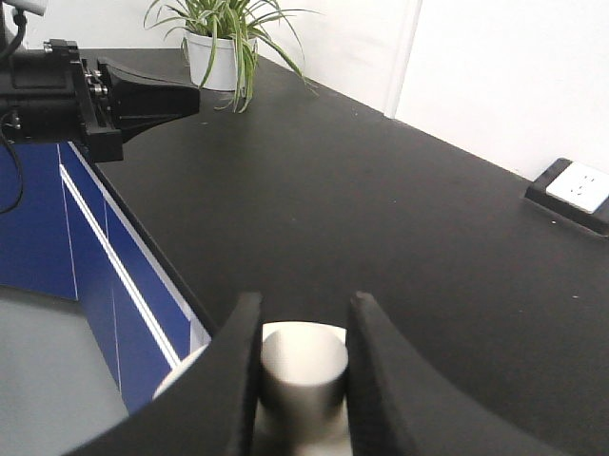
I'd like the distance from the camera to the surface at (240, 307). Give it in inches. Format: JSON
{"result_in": 4.1}
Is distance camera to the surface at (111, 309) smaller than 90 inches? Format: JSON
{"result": true}
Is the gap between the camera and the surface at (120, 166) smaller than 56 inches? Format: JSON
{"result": true}
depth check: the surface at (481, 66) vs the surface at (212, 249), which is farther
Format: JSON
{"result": "surface at (481, 66)"}
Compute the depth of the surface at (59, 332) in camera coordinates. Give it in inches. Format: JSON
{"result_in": 56.1}
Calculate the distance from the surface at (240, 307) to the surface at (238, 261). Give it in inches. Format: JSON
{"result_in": 19.3}
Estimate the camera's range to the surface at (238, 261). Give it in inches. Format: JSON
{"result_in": 23.1}
